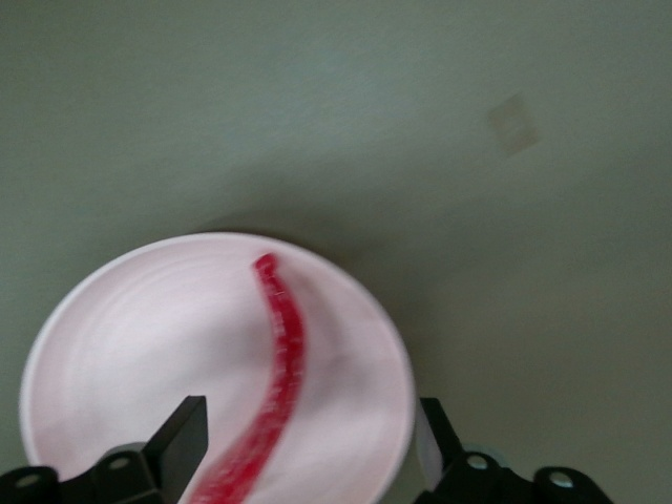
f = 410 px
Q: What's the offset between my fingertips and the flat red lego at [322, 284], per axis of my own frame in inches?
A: This photo doesn't show any flat red lego.
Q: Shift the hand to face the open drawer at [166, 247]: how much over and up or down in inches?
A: I can't find the open drawer in this picture.
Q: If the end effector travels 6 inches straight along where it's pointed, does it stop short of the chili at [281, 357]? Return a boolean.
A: False
